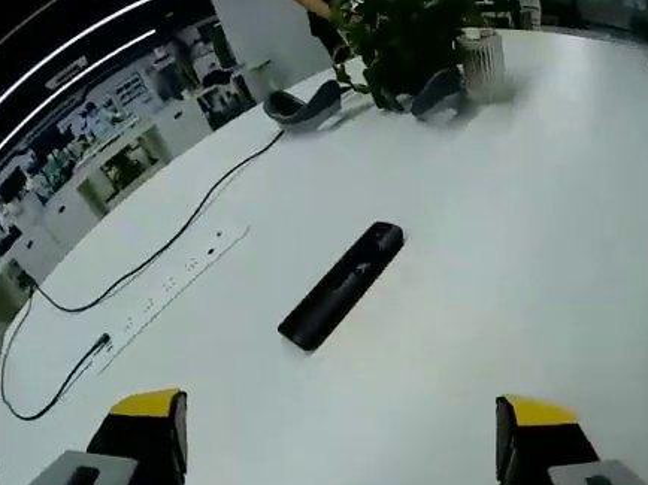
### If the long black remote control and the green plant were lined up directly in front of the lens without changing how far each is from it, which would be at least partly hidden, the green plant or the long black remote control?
the green plant

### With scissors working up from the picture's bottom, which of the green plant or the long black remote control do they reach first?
the long black remote control

